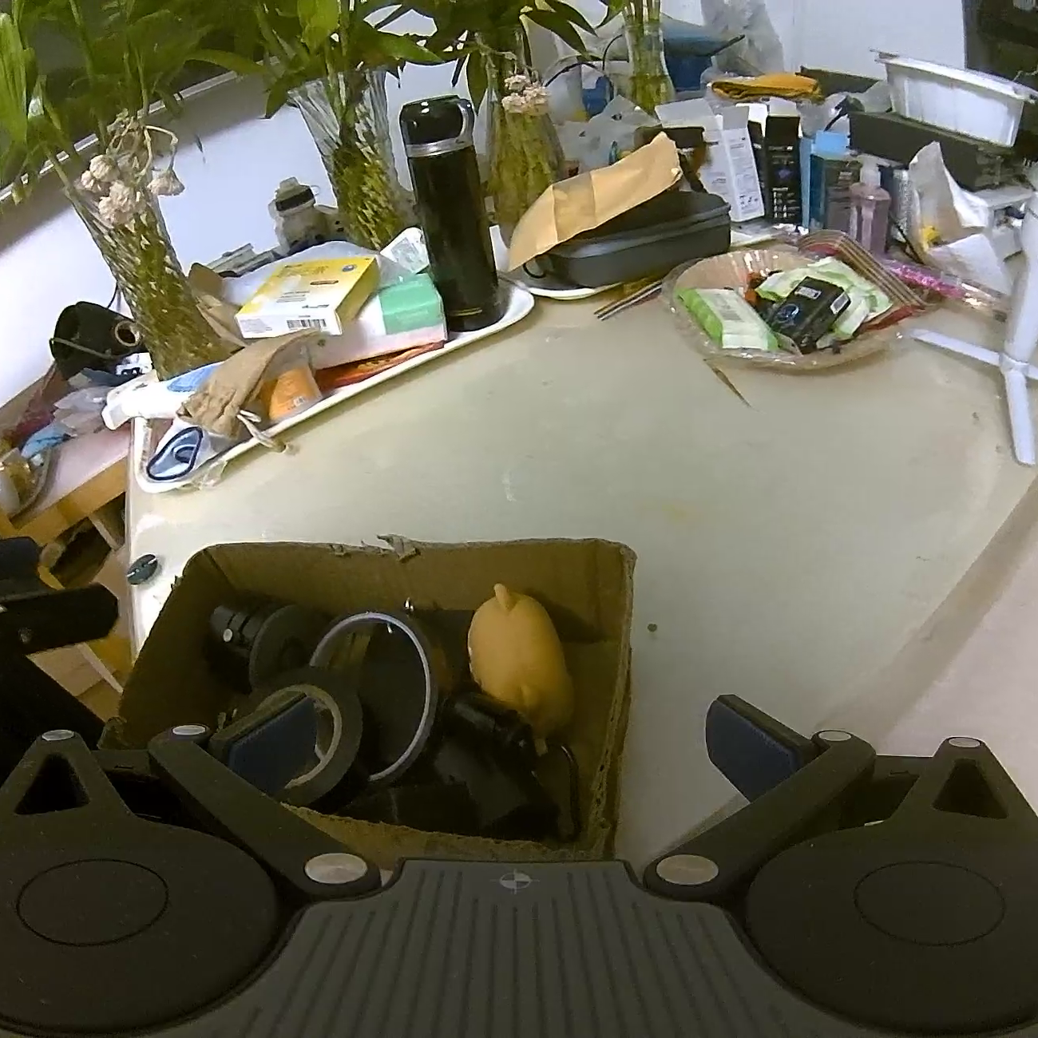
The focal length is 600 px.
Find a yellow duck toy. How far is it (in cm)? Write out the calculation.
Location: (521, 658)
Endpoints: (475, 611), (573, 709)
Apparent size = sqrt((573 - 475)**2 + (709 - 611)**2) = 139 px
Actual size ~ 6.2 cm
Depth = focal length * actual size / apparent size = 600 * 6.2 / 139 = 26.8 cm
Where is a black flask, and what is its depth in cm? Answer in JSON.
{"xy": [452, 215], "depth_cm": 49.4}
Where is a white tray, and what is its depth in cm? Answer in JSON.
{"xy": [394, 374], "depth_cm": 51.7}
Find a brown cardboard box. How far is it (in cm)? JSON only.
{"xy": [601, 639], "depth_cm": 29.5}
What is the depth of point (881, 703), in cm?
26.4
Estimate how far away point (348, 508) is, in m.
0.43
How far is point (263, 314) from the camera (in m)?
0.49
